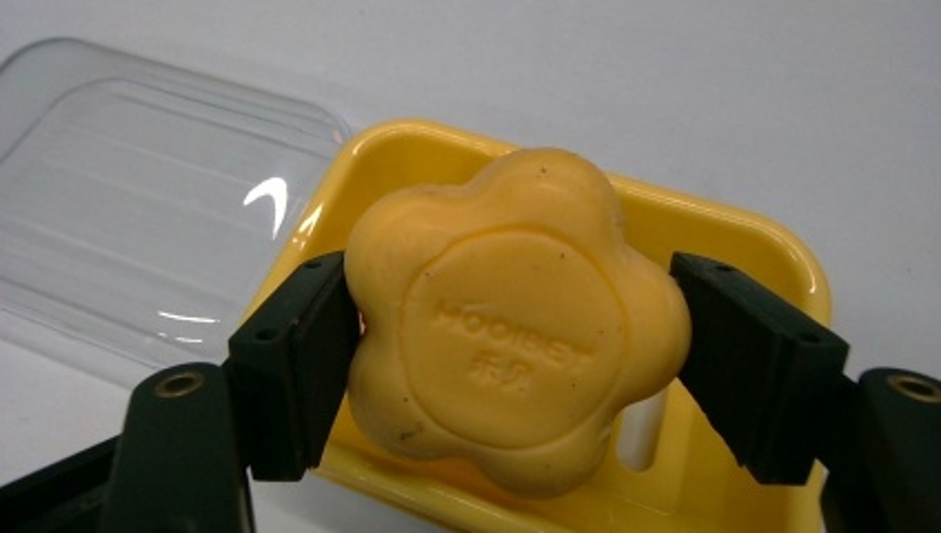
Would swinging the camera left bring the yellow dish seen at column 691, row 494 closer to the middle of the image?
no

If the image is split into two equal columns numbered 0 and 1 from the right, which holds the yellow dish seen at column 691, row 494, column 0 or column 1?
column 0

